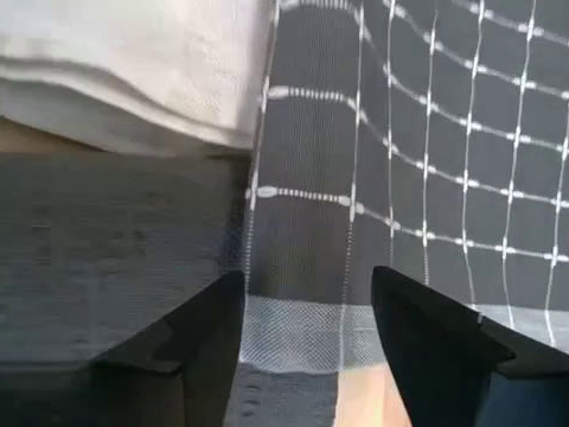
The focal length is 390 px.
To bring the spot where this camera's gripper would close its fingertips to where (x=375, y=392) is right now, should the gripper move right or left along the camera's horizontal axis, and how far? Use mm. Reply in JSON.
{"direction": "right", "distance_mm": 34}

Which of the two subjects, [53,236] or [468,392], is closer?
[468,392]

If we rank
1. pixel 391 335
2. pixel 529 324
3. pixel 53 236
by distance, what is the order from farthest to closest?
pixel 529 324 → pixel 53 236 → pixel 391 335

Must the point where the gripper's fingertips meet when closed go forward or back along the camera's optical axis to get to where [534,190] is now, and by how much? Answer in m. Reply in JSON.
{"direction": "forward", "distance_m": 0.097}

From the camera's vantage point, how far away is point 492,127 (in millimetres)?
200

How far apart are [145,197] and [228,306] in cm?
7.5

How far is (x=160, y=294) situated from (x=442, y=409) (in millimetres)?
99

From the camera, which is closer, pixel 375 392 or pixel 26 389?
pixel 26 389

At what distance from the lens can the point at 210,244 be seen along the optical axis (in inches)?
5.50

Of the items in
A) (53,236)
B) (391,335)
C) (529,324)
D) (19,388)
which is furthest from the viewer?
(529,324)

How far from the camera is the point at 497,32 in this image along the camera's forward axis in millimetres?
196

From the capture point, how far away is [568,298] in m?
0.205

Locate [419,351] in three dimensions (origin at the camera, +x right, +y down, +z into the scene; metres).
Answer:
(0.028, 0.029, 0.080)

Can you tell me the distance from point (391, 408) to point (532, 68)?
0.190 meters

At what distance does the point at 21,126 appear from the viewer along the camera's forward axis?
14.9 centimetres

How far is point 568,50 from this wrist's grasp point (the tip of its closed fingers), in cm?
20.4

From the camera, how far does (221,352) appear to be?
73 mm

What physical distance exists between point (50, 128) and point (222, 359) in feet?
0.408

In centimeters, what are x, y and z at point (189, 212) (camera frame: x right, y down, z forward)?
(-3.5, 0.0, 14.0)

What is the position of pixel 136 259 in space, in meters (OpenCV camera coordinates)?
(-0.053, 0.016, 0.136)

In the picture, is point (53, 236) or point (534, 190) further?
point (534, 190)

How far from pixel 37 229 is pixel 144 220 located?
3.6 cm

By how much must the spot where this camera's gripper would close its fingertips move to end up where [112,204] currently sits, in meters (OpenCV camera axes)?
(-0.071, -0.023, 0.027)

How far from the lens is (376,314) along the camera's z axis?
0.107m

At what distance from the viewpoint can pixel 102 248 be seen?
0.135 metres

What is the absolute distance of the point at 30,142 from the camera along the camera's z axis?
0.149 meters
